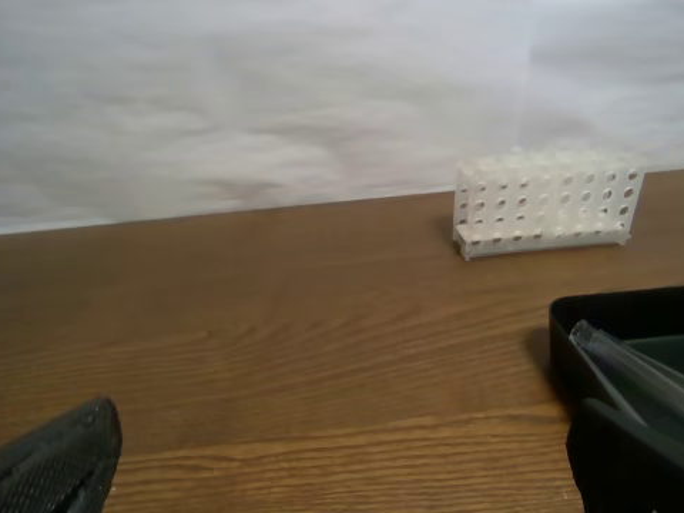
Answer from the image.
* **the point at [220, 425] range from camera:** 318mm.
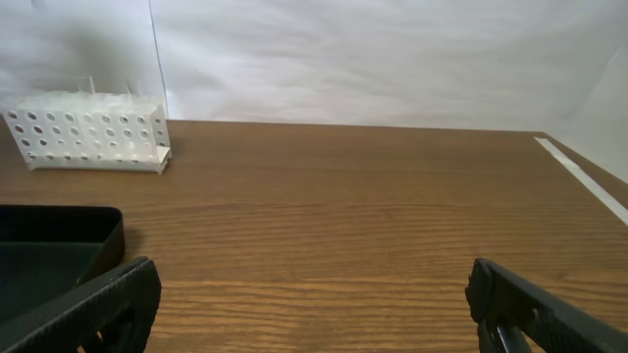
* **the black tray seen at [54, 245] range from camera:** 326mm.
